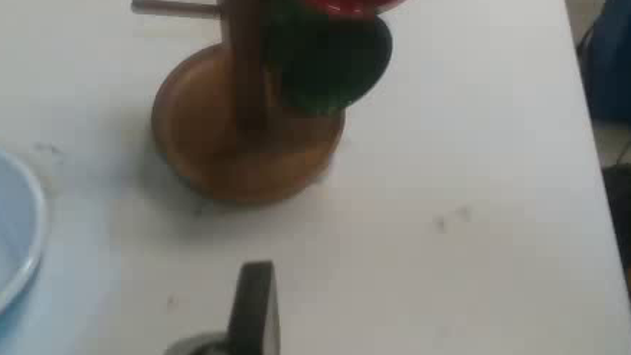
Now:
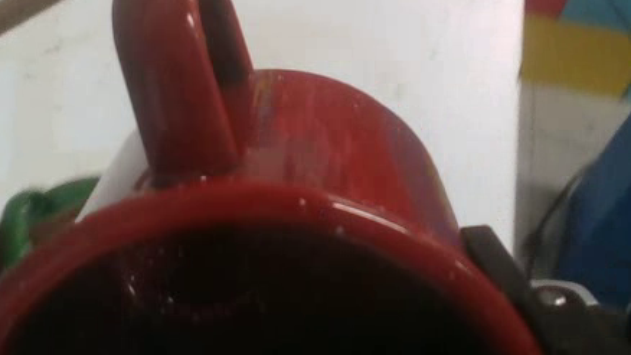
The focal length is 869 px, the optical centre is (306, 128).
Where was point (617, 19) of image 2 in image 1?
out of view
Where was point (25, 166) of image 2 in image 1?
hidden
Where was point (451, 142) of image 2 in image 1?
out of view
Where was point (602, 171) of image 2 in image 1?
[610, 6]
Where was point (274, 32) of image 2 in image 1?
out of view
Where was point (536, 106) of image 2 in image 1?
out of view
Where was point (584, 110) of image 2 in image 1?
out of view
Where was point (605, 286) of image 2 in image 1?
out of view
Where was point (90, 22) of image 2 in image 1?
out of view
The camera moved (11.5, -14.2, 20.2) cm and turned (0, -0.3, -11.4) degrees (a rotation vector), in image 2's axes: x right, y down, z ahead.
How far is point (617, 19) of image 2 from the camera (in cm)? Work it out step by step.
Match in image 1: out of view, so can't triangulate
Depth ≈ 120.8 cm
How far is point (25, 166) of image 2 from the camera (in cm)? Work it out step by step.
Match in image 1: hidden, so can't triangulate
Depth ≈ 55.4 cm
